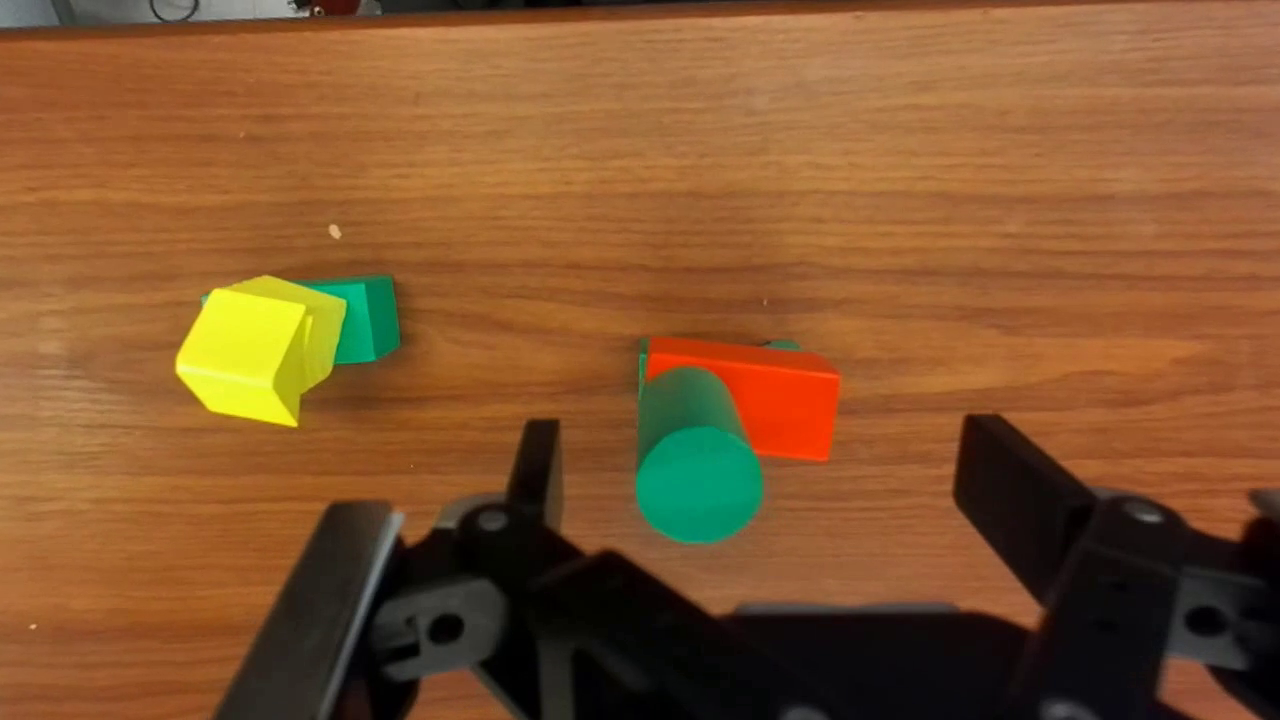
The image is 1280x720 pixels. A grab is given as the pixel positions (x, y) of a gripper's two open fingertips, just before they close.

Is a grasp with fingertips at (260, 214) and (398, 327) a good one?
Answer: No

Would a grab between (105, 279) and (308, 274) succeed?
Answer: No

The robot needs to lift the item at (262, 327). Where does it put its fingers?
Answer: [[210, 287], [350, 392]]

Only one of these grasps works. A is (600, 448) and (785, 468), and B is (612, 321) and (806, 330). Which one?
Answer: A

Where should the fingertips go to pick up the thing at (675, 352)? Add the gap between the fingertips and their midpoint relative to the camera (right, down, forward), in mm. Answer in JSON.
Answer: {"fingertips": [[695, 555], [737, 334]], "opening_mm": 66, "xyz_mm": [20, 24, 205]}

